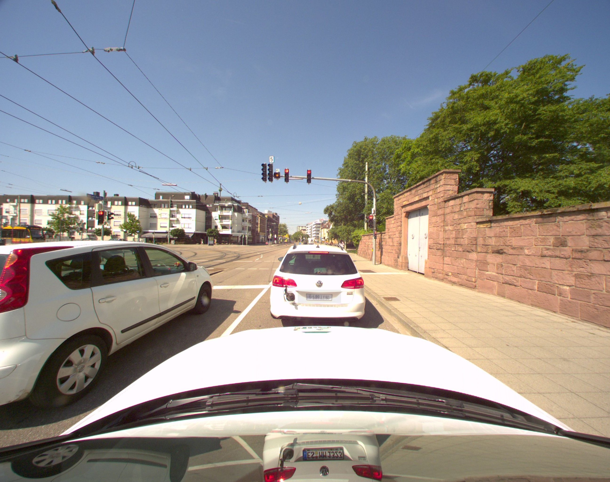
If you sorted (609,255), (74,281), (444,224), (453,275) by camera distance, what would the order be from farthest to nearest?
(444,224) > (453,275) > (609,255) > (74,281)

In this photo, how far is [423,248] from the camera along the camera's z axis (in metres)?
9.88

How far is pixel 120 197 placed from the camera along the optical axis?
61.3 m

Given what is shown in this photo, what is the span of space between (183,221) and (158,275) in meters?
70.4

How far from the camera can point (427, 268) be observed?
8868 mm

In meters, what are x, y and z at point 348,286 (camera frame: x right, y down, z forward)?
(0.66, 0.79, 3.89)

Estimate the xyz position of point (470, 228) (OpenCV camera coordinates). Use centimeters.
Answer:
(465, -31, 661)

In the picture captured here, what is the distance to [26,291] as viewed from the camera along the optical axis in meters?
1.88

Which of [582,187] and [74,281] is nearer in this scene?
[74,281]

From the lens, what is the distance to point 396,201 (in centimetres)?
1241

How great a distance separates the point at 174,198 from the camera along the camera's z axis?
224 ft

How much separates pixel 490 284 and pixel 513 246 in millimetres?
1195

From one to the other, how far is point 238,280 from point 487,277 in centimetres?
795

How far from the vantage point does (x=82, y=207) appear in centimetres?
6184

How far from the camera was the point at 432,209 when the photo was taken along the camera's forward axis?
340 inches

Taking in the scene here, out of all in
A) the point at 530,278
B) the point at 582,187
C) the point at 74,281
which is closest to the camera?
the point at 74,281

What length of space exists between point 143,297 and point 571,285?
699cm

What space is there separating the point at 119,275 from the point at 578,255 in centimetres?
735

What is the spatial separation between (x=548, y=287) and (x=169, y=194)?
80250mm

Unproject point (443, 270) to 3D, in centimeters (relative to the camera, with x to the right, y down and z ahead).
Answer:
(466, 106, 790)

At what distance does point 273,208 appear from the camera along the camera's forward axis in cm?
2761

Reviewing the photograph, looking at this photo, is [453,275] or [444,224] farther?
[444,224]
